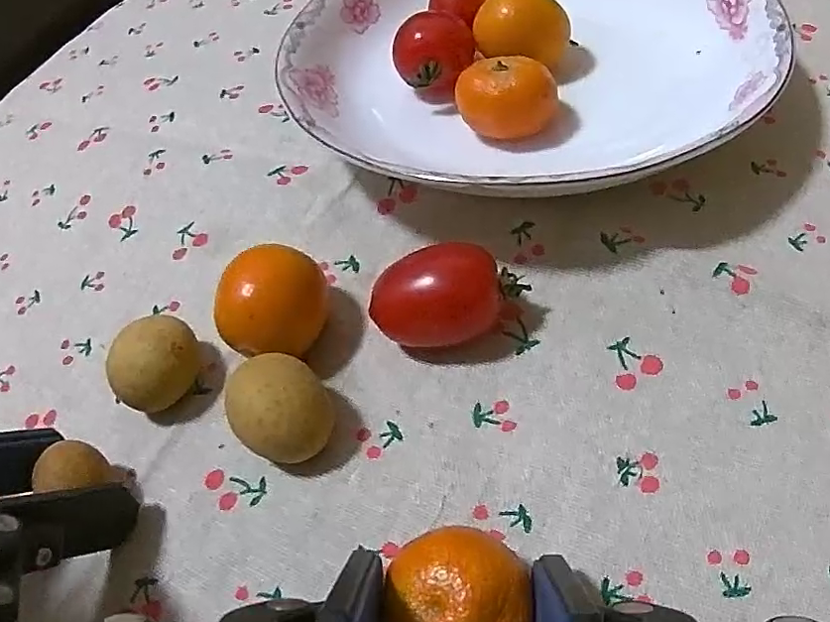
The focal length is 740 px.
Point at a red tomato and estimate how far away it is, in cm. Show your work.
Pixel: (437, 295)
Edges: (370, 303), (500, 288)
Size in pixels = sqrt((500 - 370)**2 + (303 - 288)**2) = 131 px
Real size ~ 3.6 cm
Distance from the camera = focal length * real size / size in pixels = 740 * 3.6 / 131 = 20.3 cm
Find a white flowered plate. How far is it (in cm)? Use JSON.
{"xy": [680, 57], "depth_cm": 25.5}
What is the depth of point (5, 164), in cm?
30.6
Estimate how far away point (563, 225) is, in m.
0.228
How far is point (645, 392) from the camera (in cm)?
19.5
